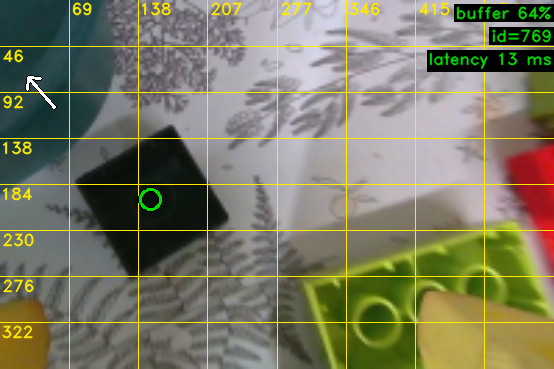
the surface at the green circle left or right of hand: left
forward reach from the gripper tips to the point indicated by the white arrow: 0.012 meters
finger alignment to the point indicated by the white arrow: left: 0.039 meters / up: 0.049 meters
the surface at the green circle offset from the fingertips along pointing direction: 0.037 meters
